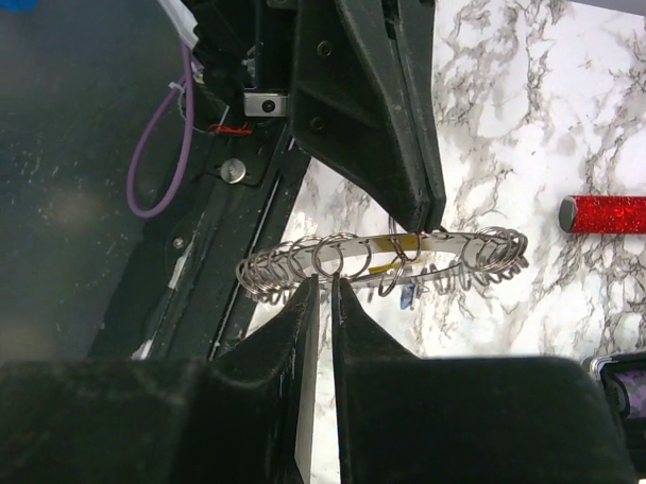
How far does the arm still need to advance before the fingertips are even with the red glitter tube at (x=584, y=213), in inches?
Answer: 7.6 inches in the pointing direction.
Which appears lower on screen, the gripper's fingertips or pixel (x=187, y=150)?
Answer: In the picture, the gripper's fingertips appear lower than pixel (x=187, y=150).
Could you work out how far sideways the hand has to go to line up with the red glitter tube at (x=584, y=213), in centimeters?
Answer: 24.6 centimeters right, more or less.
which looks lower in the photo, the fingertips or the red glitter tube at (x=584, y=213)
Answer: In the photo, the fingertips appear lower than the red glitter tube at (x=584, y=213).
